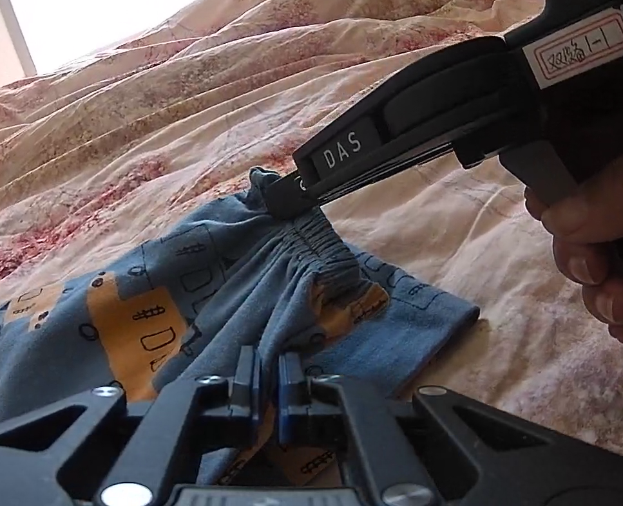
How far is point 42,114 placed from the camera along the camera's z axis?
2.659 feet

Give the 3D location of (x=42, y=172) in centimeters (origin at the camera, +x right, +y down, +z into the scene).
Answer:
(-32.7, -9.9, 51.3)

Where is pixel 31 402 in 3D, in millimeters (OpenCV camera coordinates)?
(-109, 60, 158)

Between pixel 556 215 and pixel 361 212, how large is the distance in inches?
7.29

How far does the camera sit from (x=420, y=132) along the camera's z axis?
11.4cm

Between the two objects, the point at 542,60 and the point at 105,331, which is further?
the point at 105,331

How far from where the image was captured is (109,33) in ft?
8.824

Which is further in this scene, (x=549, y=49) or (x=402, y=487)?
(x=549, y=49)

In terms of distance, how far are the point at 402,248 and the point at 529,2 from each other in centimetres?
75.4

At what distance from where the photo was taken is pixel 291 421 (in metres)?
0.100

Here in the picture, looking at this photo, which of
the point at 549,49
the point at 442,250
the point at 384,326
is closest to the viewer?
the point at 549,49

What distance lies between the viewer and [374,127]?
12.0cm

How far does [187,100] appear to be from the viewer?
1.839 feet

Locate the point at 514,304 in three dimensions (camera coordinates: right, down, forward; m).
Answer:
(0.095, 0.024, 0.209)

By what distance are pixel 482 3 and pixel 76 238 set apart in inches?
30.22

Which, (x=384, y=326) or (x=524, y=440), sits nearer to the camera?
(x=524, y=440)

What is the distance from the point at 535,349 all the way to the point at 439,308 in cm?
5.0

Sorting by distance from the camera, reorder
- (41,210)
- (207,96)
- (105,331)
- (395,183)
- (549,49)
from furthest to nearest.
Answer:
(207,96)
(41,210)
(395,183)
(105,331)
(549,49)

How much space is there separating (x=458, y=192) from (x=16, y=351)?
0.270 meters

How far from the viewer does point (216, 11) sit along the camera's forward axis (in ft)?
3.828

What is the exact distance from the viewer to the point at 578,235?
0.120m

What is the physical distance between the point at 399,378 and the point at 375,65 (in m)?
0.408

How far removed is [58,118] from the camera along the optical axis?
58.3 centimetres
